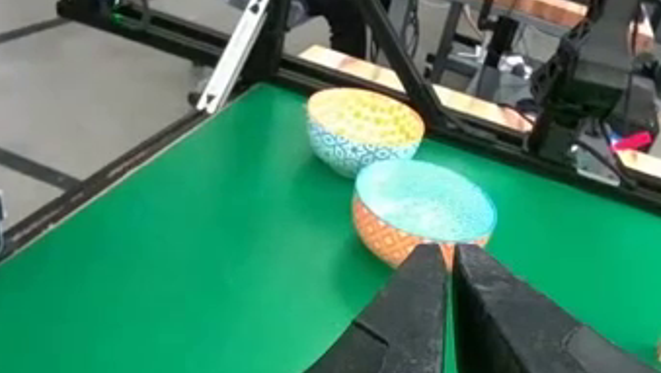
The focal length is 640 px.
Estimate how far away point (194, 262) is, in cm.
47.2
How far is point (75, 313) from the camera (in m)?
0.401
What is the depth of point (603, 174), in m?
0.761
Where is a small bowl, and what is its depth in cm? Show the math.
Pixel: (385, 122)
Endpoints: (309, 132), (424, 132)
Apparent span = 424 − 309 = 115 px
Actual span ≈ 12.0 cm
Distance = focal length × actual span ÷ apparent span = 640 × 12.0 ÷ 115 = 66.8 cm
